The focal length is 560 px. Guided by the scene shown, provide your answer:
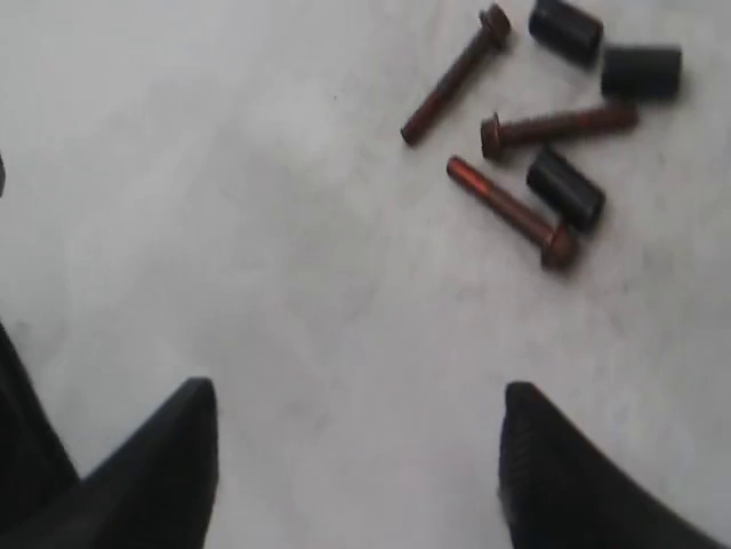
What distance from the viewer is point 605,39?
0.906 feet

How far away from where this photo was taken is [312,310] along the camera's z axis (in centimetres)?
30.7

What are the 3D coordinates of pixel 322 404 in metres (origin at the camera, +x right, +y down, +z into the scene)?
(-0.022, 0.077, 0.290)

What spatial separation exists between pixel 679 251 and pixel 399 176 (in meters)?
0.13

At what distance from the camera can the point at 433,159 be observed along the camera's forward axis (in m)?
0.29

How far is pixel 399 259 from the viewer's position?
0.957 feet

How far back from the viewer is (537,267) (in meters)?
0.26

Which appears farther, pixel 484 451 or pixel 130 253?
pixel 130 253

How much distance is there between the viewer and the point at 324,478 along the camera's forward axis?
0.28m

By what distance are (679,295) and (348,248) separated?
0.15 m

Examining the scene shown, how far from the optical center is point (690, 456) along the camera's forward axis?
0.22 m

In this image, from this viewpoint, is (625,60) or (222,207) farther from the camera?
(222,207)

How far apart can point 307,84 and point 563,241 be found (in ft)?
0.58

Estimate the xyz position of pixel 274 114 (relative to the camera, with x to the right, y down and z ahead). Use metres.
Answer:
(-0.055, -0.082, 0.348)

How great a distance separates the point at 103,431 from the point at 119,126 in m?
0.20

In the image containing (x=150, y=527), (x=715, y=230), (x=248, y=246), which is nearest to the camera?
(x=150, y=527)

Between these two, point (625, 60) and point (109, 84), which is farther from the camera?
point (109, 84)

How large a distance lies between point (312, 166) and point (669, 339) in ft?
0.65

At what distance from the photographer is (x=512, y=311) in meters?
0.26

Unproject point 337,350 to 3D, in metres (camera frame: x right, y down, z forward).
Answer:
(-0.015, 0.051, 0.295)

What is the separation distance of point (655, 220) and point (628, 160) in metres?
0.03

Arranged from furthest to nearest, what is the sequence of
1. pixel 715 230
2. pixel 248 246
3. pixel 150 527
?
pixel 248 246
pixel 715 230
pixel 150 527

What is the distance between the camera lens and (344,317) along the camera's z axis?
0.979ft
